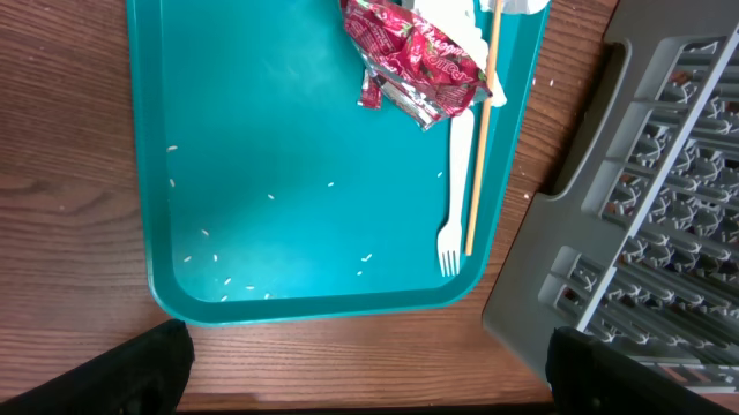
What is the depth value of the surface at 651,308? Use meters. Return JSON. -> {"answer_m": 0.497}
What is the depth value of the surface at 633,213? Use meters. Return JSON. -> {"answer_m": 0.305}
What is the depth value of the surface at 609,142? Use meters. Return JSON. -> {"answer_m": 0.330}
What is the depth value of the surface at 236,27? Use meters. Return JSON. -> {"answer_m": 0.252}
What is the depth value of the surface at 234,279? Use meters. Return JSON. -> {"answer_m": 0.314}
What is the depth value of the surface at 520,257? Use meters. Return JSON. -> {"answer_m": 0.395}
